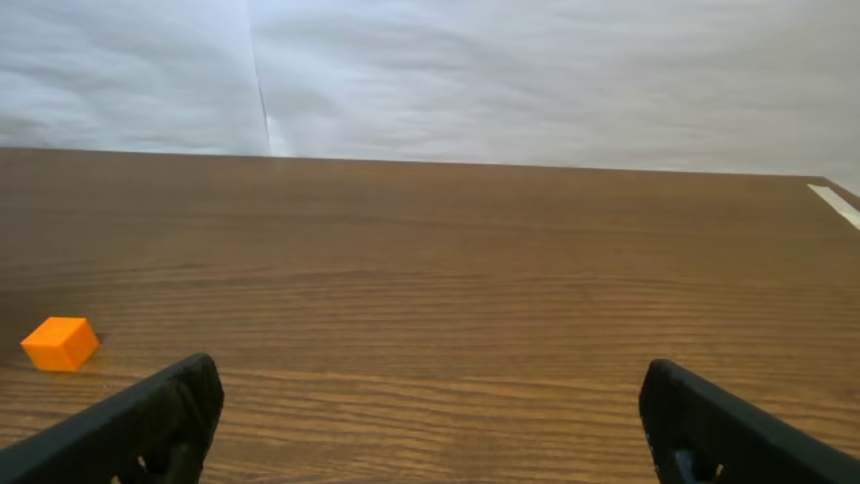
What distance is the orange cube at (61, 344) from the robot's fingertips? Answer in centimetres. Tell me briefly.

The distance separating the orange cube at (61, 344) from the fingertips is 31.7 cm.

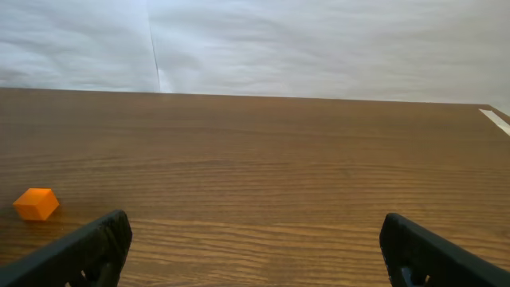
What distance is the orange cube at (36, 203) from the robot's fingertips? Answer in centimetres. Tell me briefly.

The distance separating the orange cube at (36, 203) from the fingertips is 31.8 cm.

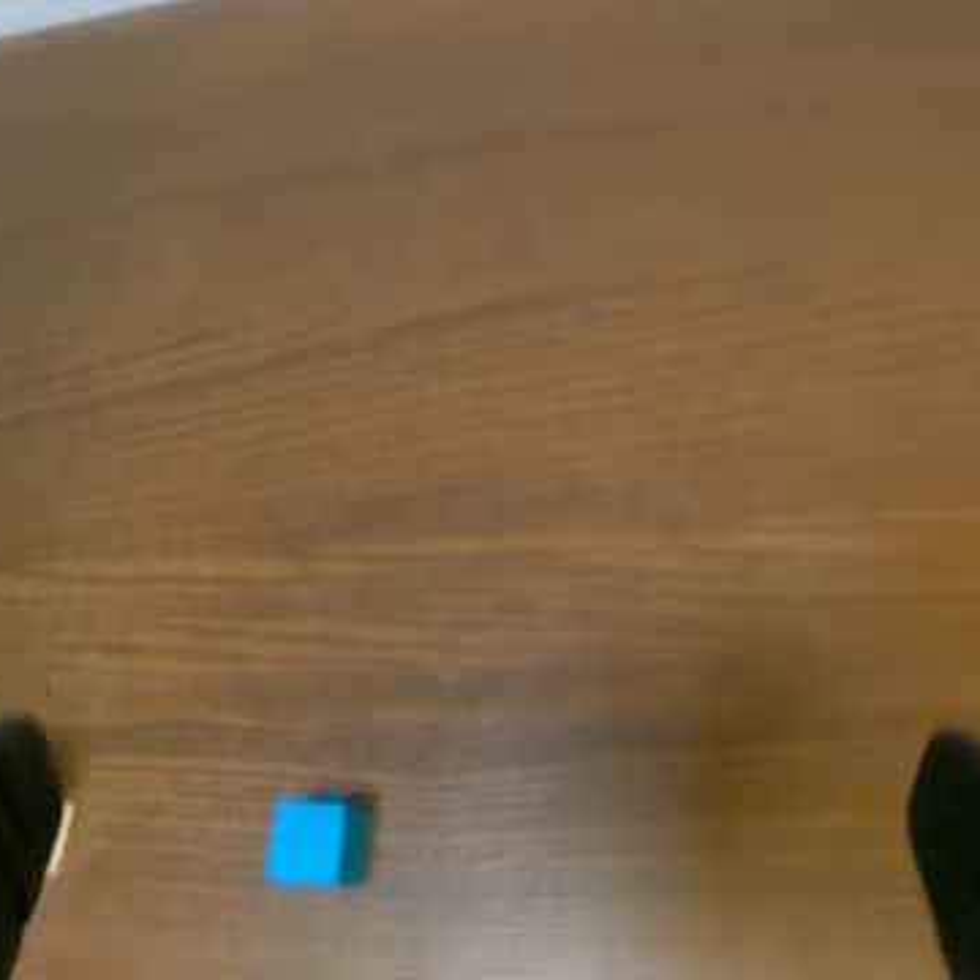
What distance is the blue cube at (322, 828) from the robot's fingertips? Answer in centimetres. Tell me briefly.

The distance separating the blue cube at (322, 828) from the fingertips is 22.1 cm.

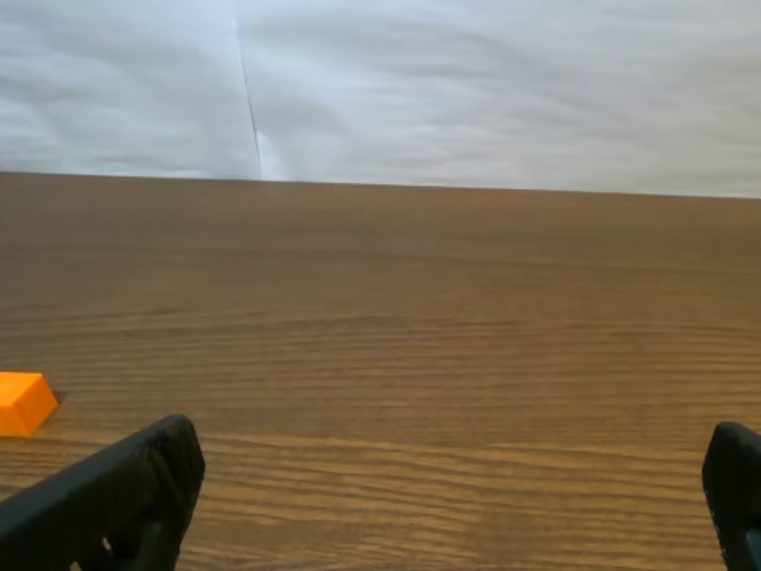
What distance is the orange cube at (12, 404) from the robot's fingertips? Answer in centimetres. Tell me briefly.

The distance separating the orange cube at (12, 404) from the fingertips is 31.7 cm.

